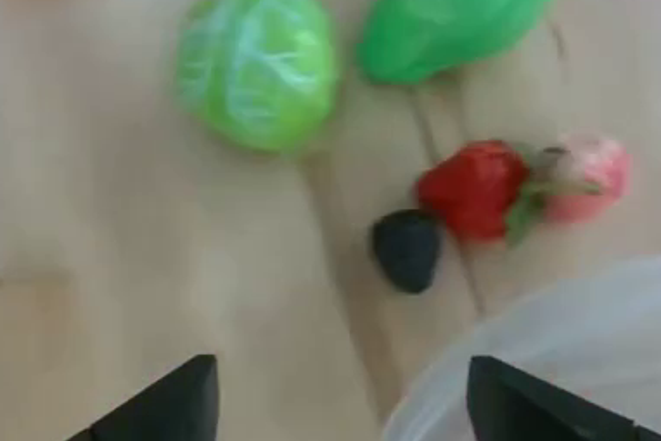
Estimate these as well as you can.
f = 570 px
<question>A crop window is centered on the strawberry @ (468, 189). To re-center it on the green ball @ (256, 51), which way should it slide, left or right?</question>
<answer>left</answer>
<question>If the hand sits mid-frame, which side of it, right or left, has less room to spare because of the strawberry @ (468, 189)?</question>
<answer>right</answer>
